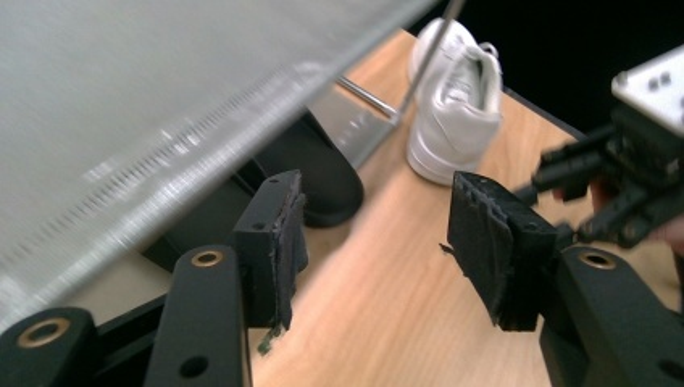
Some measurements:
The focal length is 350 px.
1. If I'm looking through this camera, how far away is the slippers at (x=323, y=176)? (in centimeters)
33.6 cm.
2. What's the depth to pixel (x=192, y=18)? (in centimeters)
18.4 cm.
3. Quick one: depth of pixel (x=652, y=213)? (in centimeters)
22.1 cm.
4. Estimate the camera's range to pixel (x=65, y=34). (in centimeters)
16.0 cm.
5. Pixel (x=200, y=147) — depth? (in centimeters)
13.9 cm.
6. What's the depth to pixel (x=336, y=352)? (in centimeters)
29.1 cm.
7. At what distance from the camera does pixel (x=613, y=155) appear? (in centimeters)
24.8 cm.
